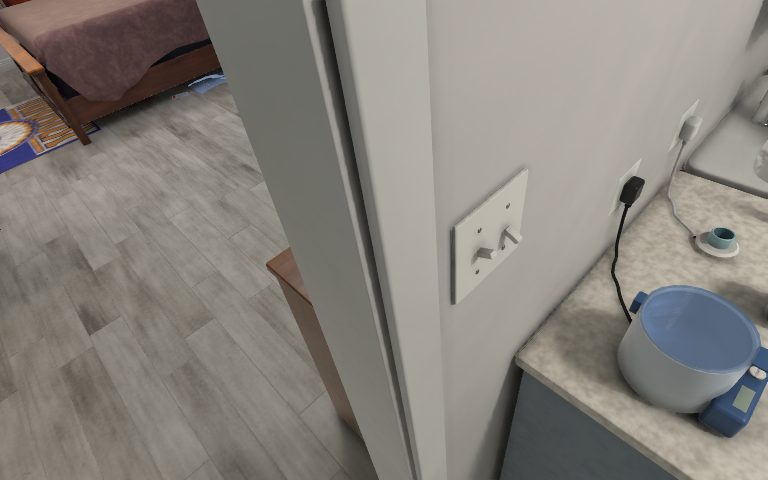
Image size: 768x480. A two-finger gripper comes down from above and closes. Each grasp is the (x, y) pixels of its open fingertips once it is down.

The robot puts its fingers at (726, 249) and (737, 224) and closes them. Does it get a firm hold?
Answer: No

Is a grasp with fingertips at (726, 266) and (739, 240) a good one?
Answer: No

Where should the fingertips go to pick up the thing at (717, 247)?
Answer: [[689, 240], [742, 257]]

